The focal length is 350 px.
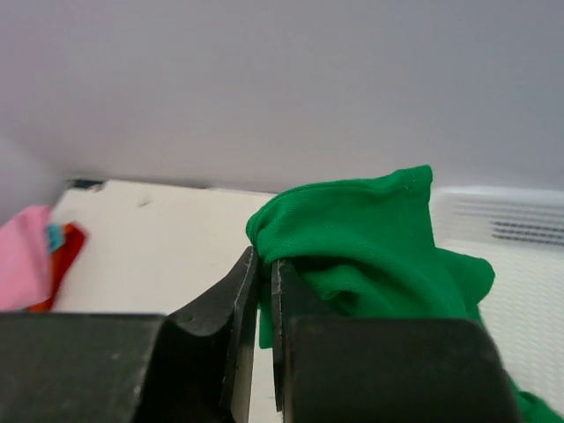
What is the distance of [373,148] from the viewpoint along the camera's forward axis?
52.8cm

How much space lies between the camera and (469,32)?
342 millimetres

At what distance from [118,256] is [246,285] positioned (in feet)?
2.408

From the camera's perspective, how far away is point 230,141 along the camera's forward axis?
61.3 cm

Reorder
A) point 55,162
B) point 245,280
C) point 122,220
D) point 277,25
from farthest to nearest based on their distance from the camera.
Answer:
point 55,162, point 122,220, point 277,25, point 245,280

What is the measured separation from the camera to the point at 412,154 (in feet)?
1.695

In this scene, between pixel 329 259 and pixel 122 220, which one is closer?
pixel 329 259

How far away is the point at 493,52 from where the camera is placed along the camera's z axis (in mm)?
353

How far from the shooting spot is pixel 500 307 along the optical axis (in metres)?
0.506

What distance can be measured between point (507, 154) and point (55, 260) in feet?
2.836

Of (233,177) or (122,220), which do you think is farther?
(122,220)

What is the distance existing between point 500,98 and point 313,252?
0.382 m

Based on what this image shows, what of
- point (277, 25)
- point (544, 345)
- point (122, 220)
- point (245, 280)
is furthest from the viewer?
point (122, 220)

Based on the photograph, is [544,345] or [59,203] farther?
[59,203]

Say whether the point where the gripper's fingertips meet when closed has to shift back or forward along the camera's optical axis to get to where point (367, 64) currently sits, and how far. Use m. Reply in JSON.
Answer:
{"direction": "forward", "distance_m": 0.256}

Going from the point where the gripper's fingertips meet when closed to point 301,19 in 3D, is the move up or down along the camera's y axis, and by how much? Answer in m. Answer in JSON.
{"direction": "up", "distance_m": 0.235}

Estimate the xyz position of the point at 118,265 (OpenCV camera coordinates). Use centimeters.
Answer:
(-35.0, 10.4, 73.3)

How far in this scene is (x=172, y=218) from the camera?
763 millimetres

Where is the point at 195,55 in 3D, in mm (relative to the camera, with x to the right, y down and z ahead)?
(-118, -218, 463)

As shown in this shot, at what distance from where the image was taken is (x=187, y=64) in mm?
480

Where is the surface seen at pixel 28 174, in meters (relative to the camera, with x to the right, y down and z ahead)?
(-0.648, -0.107, 0.871)

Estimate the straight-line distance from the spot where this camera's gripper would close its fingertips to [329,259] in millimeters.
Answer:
27

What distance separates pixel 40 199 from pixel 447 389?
109.6 centimetres

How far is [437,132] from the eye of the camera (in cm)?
46.6

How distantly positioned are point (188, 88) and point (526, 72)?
0.435 m

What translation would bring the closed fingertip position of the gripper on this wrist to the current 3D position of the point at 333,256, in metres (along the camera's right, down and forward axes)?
(0.028, 0.001, 0.000)

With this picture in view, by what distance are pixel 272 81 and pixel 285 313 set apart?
436mm
